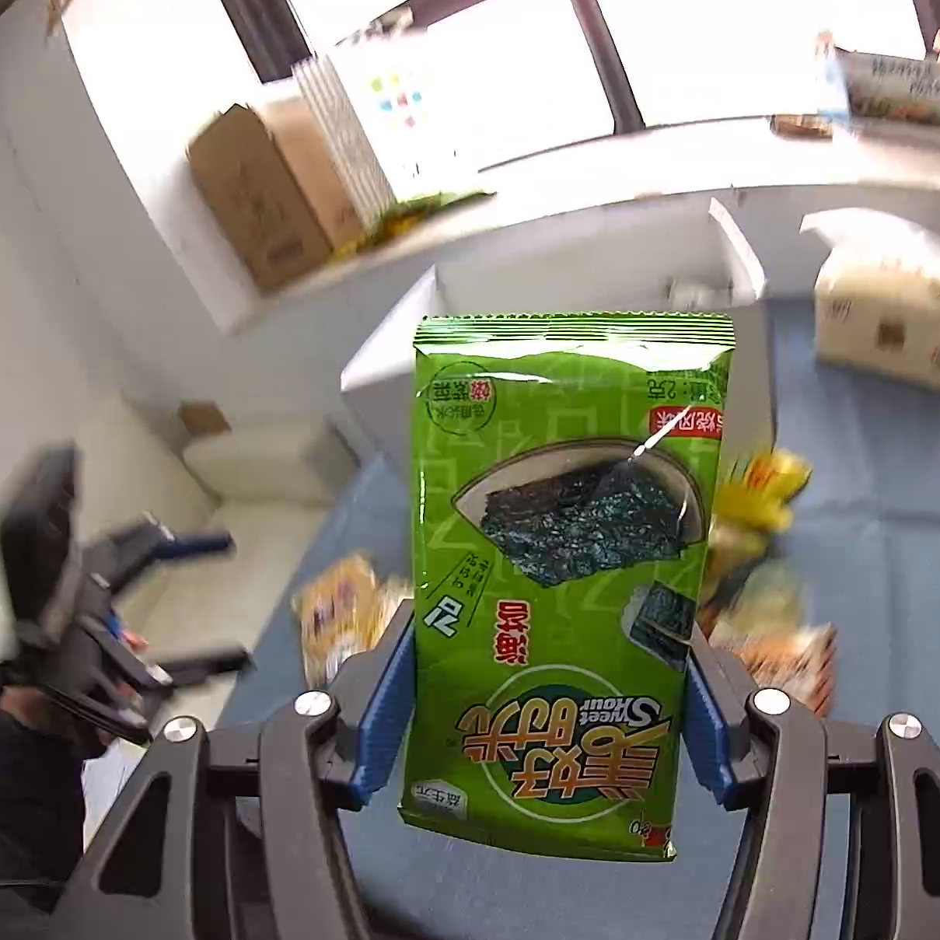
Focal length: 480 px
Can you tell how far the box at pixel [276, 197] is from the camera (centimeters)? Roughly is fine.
66 cm
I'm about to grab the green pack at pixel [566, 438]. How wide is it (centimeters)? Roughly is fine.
6 cm
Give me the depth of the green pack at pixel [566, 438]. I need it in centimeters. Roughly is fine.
9 cm
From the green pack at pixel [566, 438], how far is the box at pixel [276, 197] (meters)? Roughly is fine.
0.91 m
